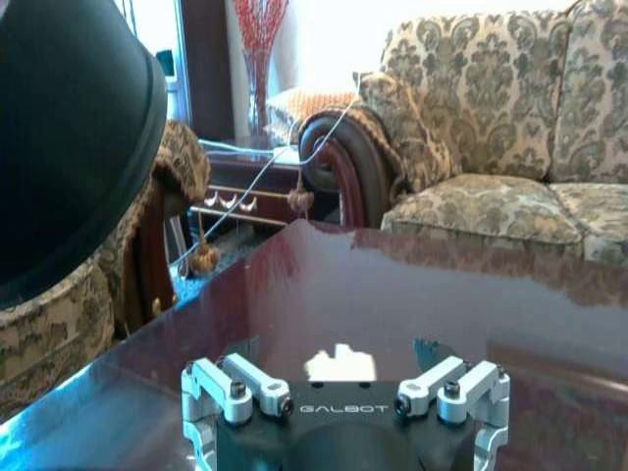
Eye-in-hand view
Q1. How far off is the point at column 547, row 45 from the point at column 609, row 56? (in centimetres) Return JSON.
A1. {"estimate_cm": 20.2}

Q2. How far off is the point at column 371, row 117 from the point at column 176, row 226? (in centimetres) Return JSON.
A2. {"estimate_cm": 108.1}

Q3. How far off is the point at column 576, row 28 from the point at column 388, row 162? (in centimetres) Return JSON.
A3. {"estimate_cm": 89.8}

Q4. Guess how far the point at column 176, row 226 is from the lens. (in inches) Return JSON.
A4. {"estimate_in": 64.1}

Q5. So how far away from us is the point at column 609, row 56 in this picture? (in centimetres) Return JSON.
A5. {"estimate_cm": 118.6}

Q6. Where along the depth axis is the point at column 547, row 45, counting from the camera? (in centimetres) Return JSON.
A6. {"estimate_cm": 126.5}

